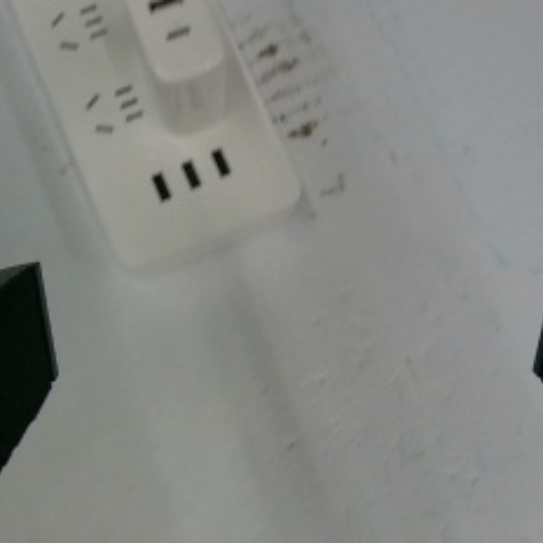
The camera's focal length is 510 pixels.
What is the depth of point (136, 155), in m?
0.22
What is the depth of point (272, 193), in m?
0.22
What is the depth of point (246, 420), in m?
0.24
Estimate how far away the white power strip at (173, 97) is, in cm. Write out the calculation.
True size ≈ 8.5 cm
Opposite edges: (68, 142), (244, 67)
Size in the image = sqrt((244 - 68)^2 + (142 - 67)^2) = 191 px
Distance from the camera = focal length * true size / size in the image = 510 * 8.5 / 191 = 22.7 cm
